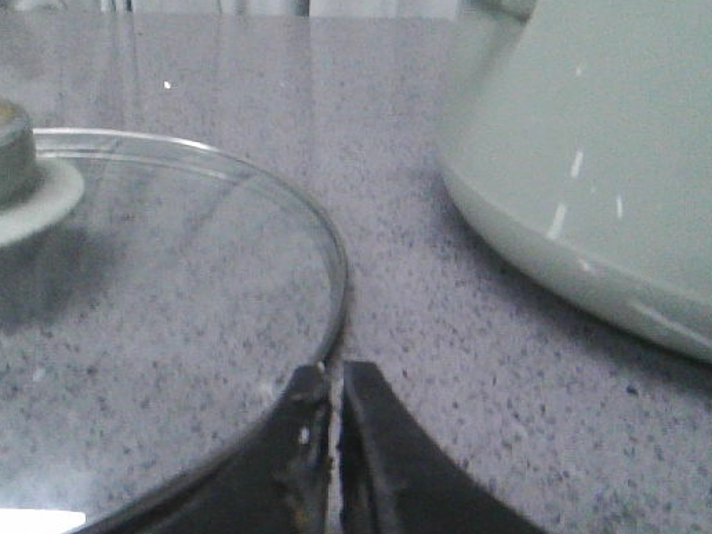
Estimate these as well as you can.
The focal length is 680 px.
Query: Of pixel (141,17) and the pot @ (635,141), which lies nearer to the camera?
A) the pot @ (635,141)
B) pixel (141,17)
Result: A) the pot @ (635,141)
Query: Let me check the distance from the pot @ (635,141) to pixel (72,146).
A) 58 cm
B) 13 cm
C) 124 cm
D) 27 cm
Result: D) 27 cm
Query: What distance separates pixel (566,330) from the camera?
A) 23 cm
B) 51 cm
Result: A) 23 cm
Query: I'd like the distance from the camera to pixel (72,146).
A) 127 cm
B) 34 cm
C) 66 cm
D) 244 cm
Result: B) 34 cm
